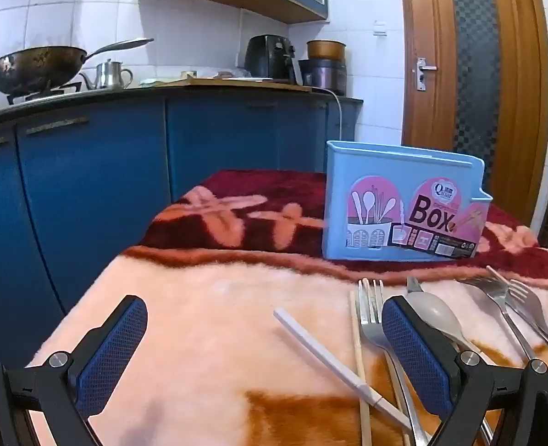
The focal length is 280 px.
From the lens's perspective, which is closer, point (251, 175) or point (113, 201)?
point (251, 175)

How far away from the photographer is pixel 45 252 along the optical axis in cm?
47.6

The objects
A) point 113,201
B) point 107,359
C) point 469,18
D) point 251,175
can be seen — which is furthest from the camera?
point 469,18

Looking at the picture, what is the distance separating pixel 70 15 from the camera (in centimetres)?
63.5

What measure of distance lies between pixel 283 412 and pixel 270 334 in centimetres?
6.0

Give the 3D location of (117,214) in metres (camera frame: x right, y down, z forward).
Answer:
(-0.380, -0.018, 0.614)

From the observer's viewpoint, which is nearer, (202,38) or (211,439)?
(211,439)

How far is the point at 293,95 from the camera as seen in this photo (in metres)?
1.03

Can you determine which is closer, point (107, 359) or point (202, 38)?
point (107, 359)

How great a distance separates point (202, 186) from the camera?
459 mm

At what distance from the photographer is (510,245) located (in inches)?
12.01

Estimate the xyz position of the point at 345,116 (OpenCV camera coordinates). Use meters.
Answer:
(0.398, -0.579, 1.448)

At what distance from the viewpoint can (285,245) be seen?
0.29 metres

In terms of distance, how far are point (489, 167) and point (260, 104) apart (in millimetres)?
1210

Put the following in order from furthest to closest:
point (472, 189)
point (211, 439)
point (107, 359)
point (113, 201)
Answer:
point (113, 201)
point (472, 189)
point (211, 439)
point (107, 359)

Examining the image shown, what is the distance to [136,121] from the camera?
58.5 cm

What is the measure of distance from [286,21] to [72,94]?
5.139 feet

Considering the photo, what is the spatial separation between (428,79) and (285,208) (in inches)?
51.61

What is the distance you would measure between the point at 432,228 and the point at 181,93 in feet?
2.18

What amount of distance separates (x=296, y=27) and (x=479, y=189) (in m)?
1.81

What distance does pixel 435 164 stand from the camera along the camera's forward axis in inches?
8.91

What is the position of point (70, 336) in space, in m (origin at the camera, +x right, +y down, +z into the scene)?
(-0.146, 0.083, 0.154)

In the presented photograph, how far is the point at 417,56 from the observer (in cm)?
114.2
